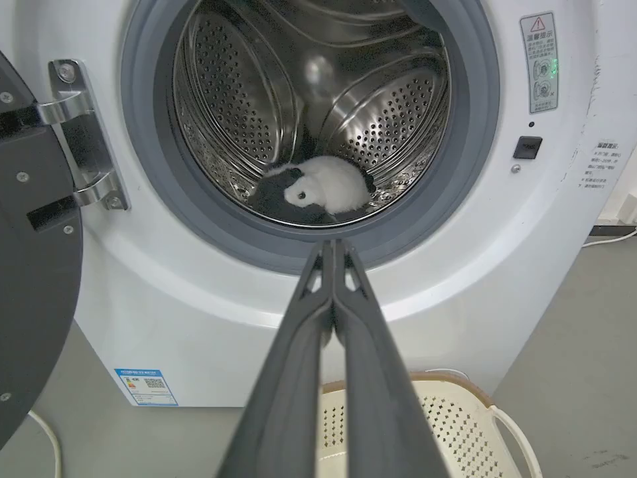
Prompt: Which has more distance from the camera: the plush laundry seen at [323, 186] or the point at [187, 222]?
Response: The plush laundry seen at [323, 186], it's more distant.

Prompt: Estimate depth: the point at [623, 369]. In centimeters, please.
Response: About 62.5 cm from the camera.

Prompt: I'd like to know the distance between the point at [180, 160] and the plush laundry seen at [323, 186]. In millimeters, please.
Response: Somewhere around 247 mm.

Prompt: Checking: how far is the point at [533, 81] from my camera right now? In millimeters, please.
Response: 279 mm, roughly.

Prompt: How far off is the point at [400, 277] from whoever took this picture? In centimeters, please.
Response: The point at [400, 277] sits about 40.5 cm away.

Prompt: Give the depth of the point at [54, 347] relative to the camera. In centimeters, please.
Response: 32.7 cm or so.

